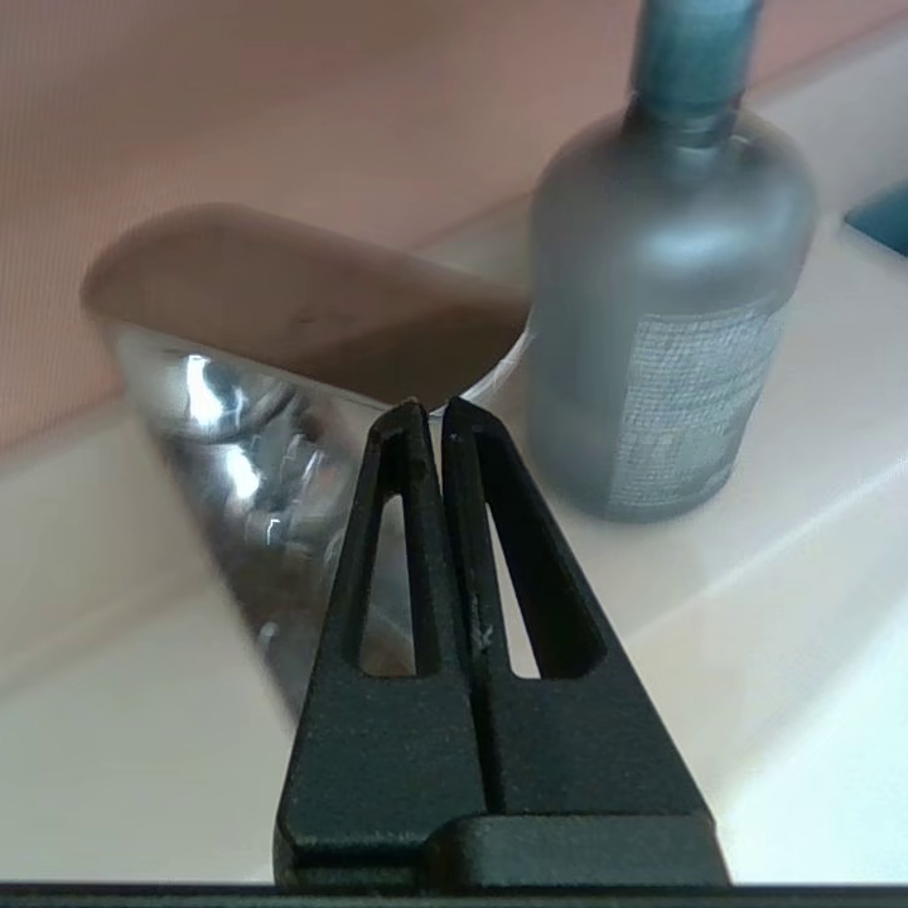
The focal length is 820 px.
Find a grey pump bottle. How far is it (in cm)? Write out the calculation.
Pixel: (670, 303)
Edges: (530, 258), (804, 263)
Apparent size = √((804 − 530)² + (263 − 258)²) = 274 px
True size ≈ 6.6 cm
Depth = focal length × true size ÷ apparent size = 820 × 6.6 ÷ 274 = 19.8 cm
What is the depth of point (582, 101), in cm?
32.1
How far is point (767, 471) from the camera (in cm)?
29.5
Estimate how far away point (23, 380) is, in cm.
27.9
